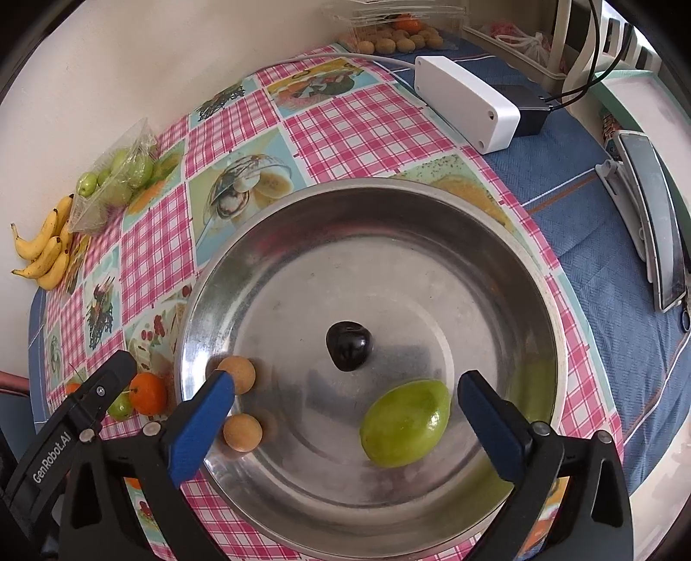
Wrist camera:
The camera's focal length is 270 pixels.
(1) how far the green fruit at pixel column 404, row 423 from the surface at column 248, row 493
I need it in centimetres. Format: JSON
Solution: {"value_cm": 11.1}
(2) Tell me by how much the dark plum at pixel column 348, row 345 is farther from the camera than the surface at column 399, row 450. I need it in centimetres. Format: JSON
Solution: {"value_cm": 2.7}
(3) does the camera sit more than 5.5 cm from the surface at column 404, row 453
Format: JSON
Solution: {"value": true}
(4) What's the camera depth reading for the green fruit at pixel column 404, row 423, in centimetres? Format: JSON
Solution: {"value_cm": 11.2}
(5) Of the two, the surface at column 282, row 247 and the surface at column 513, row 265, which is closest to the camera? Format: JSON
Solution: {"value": "surface at column 513, row 265"}
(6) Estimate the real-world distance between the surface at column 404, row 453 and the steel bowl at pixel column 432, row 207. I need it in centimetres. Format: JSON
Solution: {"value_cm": 13.4}
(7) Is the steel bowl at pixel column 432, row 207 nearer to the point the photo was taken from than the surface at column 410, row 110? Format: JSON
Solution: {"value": true}
